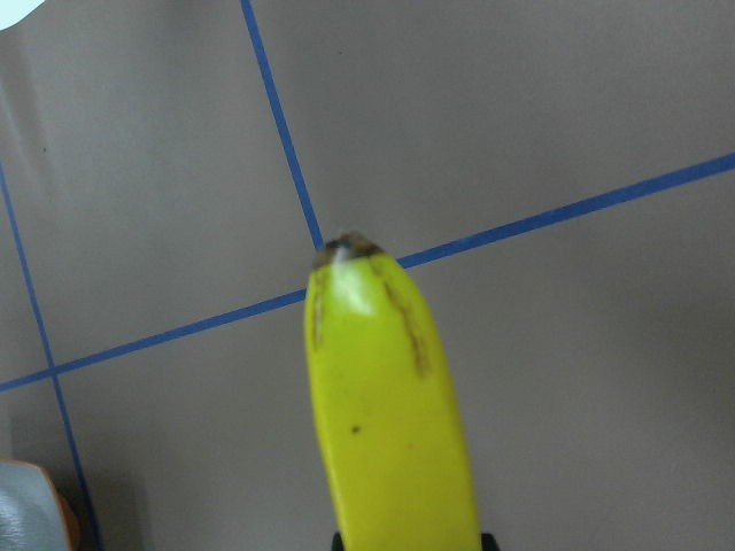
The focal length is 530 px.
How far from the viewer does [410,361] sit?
114 mm

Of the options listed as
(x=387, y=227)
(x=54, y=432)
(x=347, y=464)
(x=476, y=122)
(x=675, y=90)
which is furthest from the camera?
(x=54, y=432)

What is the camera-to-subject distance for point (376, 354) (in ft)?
0.373

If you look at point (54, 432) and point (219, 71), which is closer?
point (219, 71)

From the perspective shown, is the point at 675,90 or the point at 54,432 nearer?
the point at 675,90

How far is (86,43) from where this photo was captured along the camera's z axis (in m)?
0.566

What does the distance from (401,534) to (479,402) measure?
1.048ft

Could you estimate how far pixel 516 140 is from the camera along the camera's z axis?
393 millimetres

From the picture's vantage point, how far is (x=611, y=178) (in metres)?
0.369

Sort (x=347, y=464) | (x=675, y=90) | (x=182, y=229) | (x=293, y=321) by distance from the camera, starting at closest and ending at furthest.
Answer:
(x=347, y=464), (x=675, y=90), (x=293, y=321), (x=182, y=229)

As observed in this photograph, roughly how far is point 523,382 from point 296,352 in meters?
0.203

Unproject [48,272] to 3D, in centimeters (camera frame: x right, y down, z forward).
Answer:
(-37.6, -0.1, 62.3)

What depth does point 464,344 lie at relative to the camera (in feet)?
1.386

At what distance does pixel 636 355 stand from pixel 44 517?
620mm

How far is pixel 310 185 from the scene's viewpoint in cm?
46.8

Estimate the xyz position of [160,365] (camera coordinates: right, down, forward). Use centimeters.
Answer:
(-22.0, 9.7, 56.1)

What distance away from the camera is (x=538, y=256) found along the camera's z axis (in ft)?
1.292

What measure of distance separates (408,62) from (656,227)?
0.223 m

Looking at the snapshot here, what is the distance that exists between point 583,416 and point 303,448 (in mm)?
249

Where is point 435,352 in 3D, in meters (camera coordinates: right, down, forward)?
(0.015, 0.018, 0.118)

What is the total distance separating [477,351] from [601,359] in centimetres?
9.0

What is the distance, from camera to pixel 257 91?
1.582 feet

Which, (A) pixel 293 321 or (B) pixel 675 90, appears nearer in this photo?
(B) pixel 675 90
